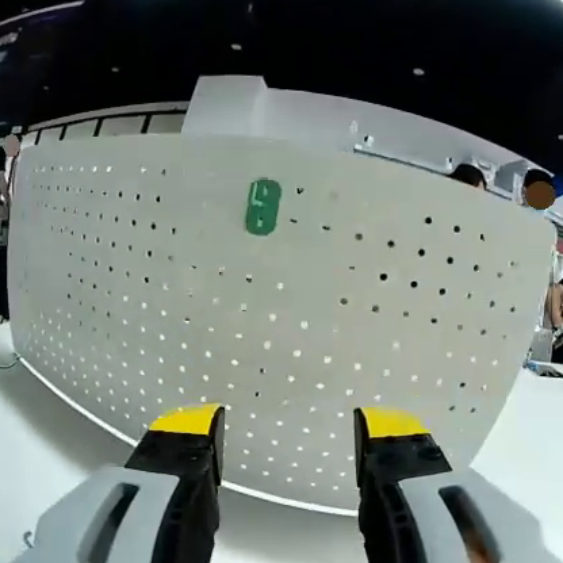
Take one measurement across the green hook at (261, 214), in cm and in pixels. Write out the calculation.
Physical size ≈ 4.4 cm
Edges: (258, 234), (267, 179)
Apparent size = √((267 − 258)² + (234 − 179)²) = 56 px
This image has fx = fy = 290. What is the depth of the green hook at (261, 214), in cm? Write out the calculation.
Distance = focal length × physical size ÷ apparent size = 290 × 4.4 ÷ 56 = 22.8 cm
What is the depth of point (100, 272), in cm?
26.3
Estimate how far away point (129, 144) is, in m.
0.24
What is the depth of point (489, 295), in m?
0.20
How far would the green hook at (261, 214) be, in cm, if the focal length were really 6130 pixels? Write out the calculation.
Distance = focal length × physical size ÷ apparent size = 6130 × 4.4 ÷ 56 = 481.6 cm
